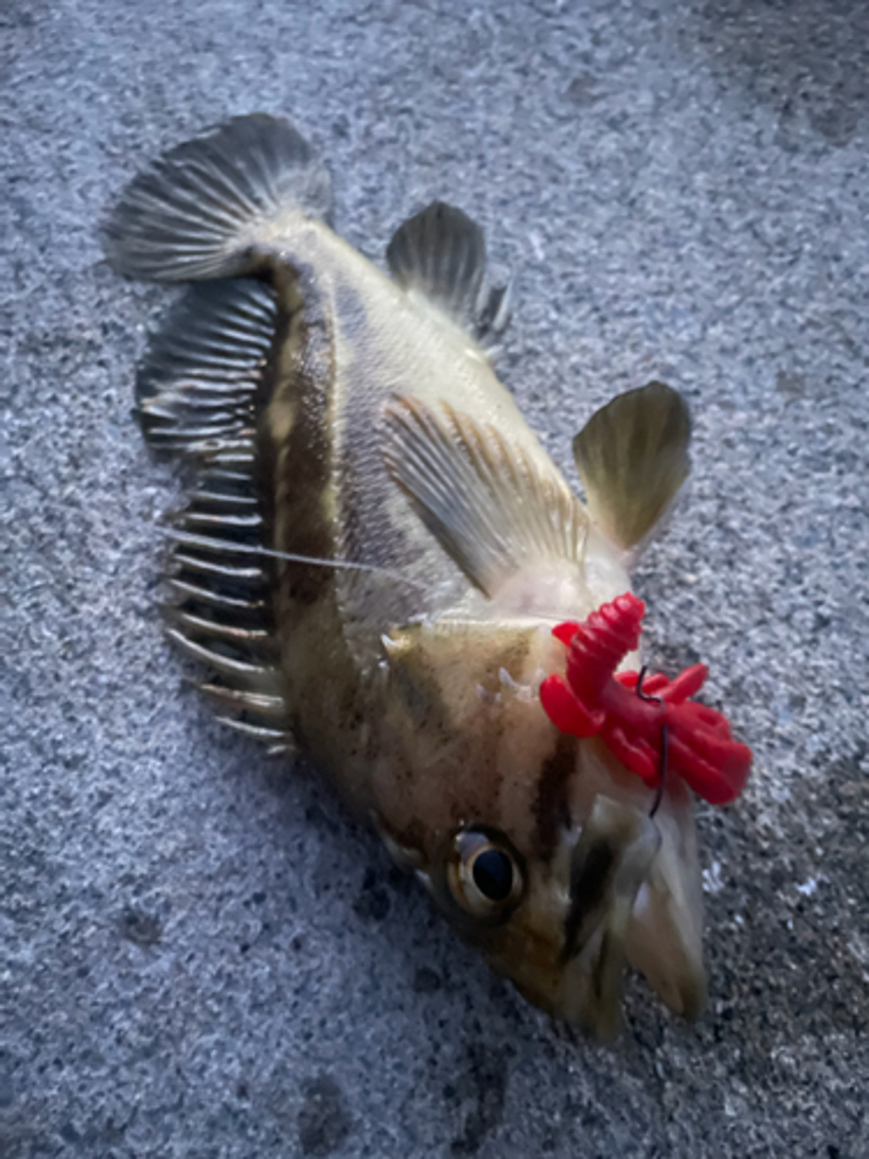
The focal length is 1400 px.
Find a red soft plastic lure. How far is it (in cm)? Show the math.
Location: (640, 715)
Opposite edges: (555, 629), (740, 791)
Span in pixels = sqrt((740 - 555)^2 + (791 - 629)^2) = 246 px
Actual span ≈ 3.5 cm
Depth = focal length * actual span / span in pixels = 1400 * 3.5 / 246 = 19.9 cm
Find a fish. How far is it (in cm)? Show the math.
Location: (422, 566)
Opposite edges: (186, 142), (673, 1011)
Span in pixels = sqrt((673 - 186)^2 + (1011 - 142)^2) = 996 px
Actual span ≈ 16.3 cm
Depth = focal length * actual span / span in pixels = 1400 * 16.3 / 996 = 22.9 cm
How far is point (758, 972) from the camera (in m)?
0.242
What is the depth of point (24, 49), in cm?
31.2
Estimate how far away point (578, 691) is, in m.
0.199
